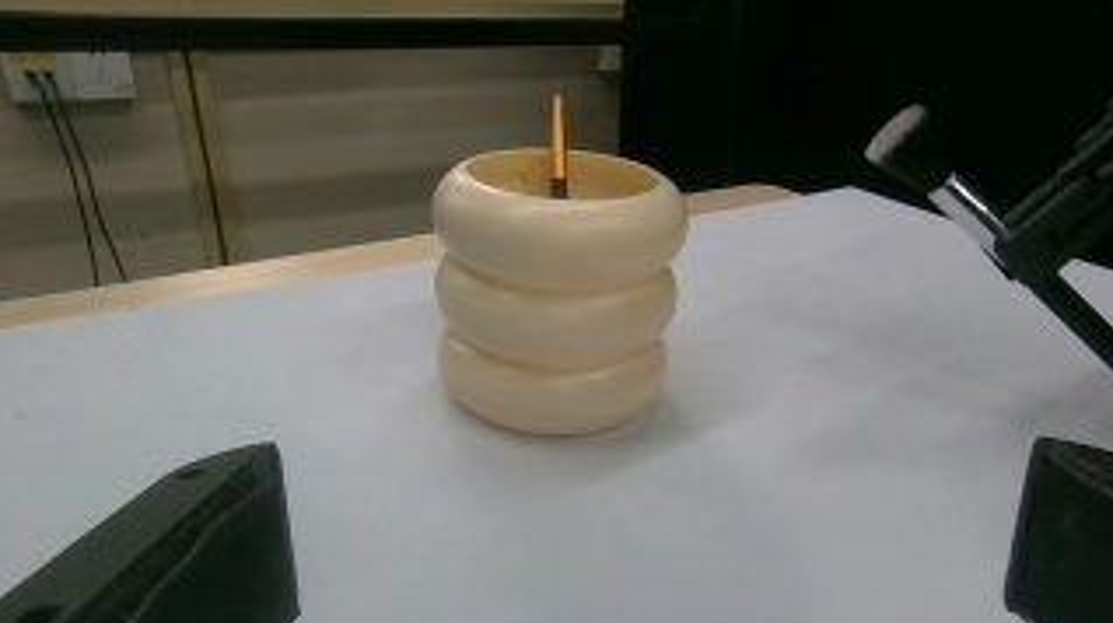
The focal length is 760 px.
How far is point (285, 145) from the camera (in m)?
1.44
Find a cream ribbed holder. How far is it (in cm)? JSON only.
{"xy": [554, 285], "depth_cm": 27.8}
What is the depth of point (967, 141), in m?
1.10
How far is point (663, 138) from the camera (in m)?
1.48
